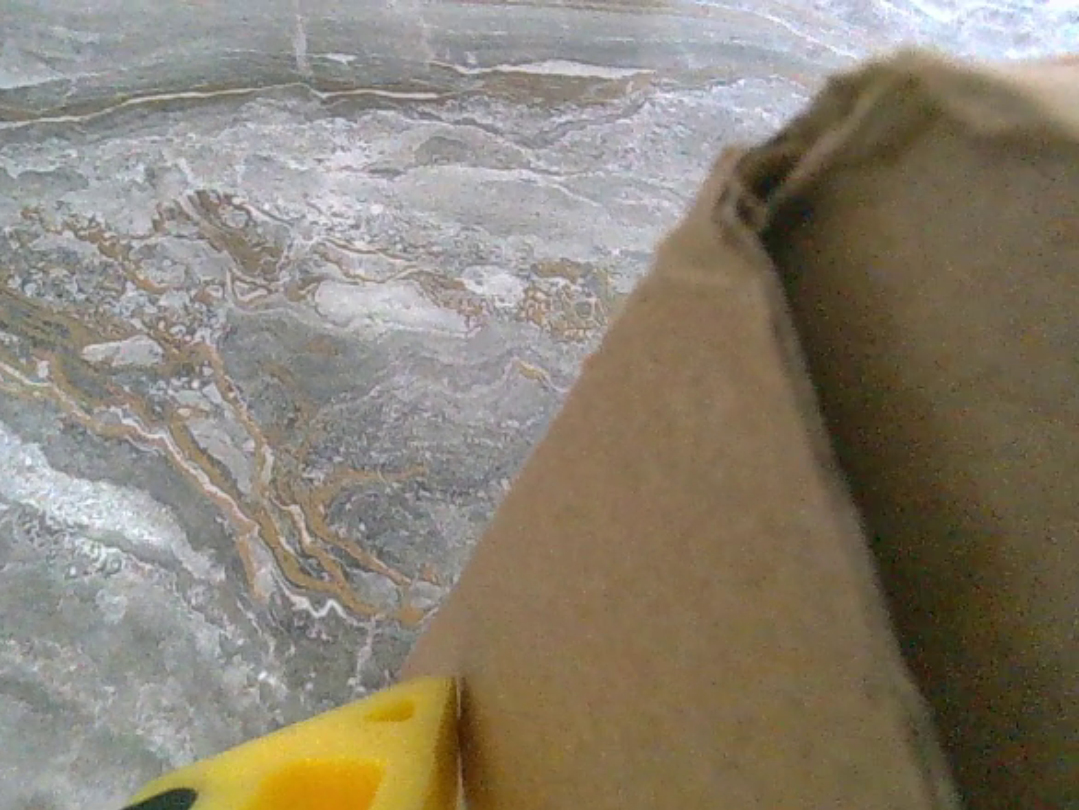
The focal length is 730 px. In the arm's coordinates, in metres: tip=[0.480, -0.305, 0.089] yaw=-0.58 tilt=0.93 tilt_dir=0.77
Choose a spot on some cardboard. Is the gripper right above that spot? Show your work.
Cardboard: pixel (811, 451)
Spot straight below the gripper: (508, 714)
Gap right in the image ≈ 0.005 m
Gap up in the image ≈ 0.012 m
Image right, in the arm's axes = (cos(yaw), sin(yaw)) = (cos(-0.58), sin(-0.58)) = (0.836, -0.548)
Image up, in the arm's axes = (-sin(yaw), cos(yaw)) = (0.548, 0.836)
Move = gap right × image right + gap up × image up = 0.005 × (0.836, -0.548) + 0.012 × (0.548, 0.836) = (0.011, 0.007) m
New position = tip + move = (0.480, -0.305) + (0.011, 0.007) = (0.491, -0.298) m
Distance to move = √(0.011² + 0.007²) = 0.013 m
Lined up (within 0.02 m)? 0.013 < 0.02, so yes
